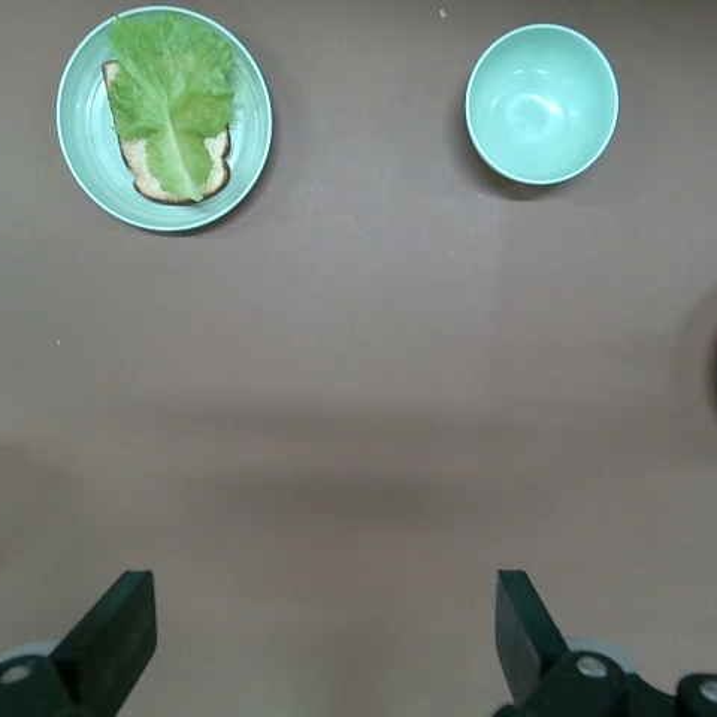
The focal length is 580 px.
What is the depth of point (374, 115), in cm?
55.6
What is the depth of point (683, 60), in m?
0.548
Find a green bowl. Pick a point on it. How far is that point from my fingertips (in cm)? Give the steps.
Where the fingertips would meet: pixel (326, 583), depth ≈ 16.4 cm
Green bowl: pixel (542, 88), depth ≈ 54.0 cm
Ahead = object depth − fingertip depth = 54.0 − 16.4 = 37.6 cm
Right of the fingertips ≈ 17.9 cm
Down from the fingertips ≈ -32.1 cm
Distance = √(ahead² + right² + down²) = √(37.6² + 17.9² + (-32.1)²) = 52.6 cm
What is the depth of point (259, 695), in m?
0.632
